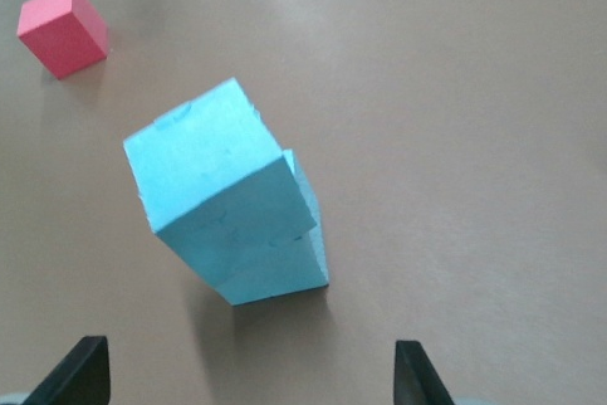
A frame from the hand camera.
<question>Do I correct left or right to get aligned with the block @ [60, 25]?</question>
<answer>Compared with the jaws, the block @ [60, 25] is off to the left.</answer>
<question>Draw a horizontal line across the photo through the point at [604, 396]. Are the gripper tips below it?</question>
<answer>No.</answer>
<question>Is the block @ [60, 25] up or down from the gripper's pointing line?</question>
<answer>To aim directly at the block @ [60, 25], the end effector must shift, in its own frame, up.</answer>
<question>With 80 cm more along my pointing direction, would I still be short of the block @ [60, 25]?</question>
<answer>No</answer>
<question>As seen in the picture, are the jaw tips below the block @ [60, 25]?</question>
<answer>Yes.</answer>
